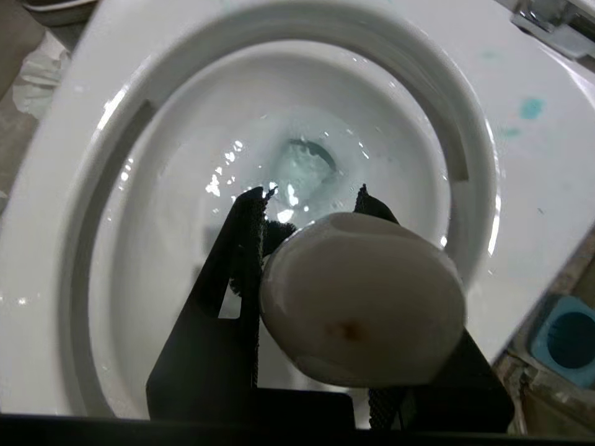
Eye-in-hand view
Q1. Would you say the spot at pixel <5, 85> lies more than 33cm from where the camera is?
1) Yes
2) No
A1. 1)

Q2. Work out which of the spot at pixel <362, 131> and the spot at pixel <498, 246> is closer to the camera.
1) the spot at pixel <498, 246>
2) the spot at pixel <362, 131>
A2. 1)

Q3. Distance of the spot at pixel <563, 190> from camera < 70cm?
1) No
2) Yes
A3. 2)

